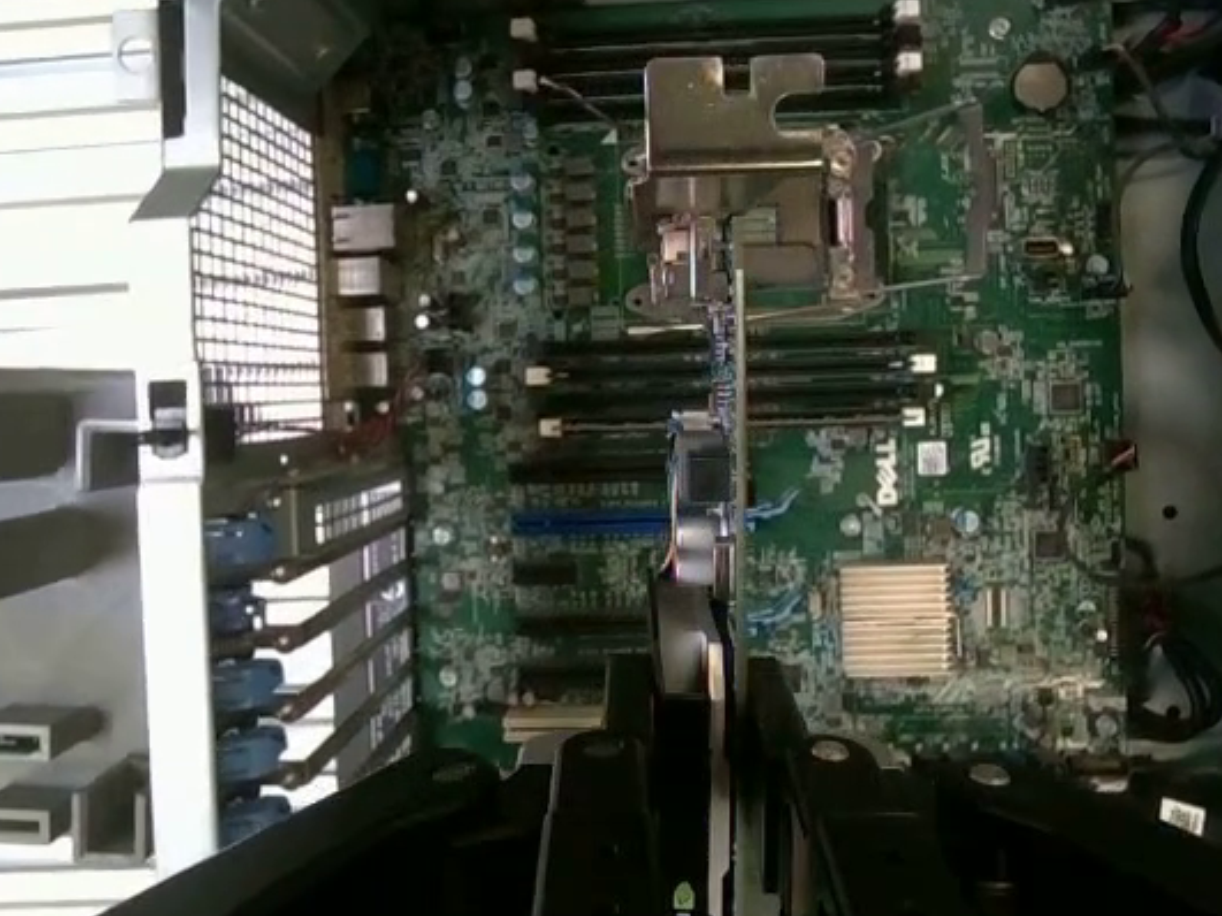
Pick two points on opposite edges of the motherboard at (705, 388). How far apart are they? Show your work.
Physical size ~ 28.7 cm
Edges: (392, 406), (1120, 366)
Size in the image = sqrt((1120 - 392)**2 + (406 - 366)**2) = 729 px
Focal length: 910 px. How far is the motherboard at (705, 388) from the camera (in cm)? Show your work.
Distance from the camera = focal length * physical size / size in the image = 910 * 28.7 / 729 = 35.8 cm
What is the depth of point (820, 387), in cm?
35.3
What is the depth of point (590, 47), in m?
0.358
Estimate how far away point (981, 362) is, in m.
0.353
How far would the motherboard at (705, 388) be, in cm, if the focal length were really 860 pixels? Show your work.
Distance from the camera = focal length * physical size / size in the image = 860 * 28.7 / 729 = 33.9 cm
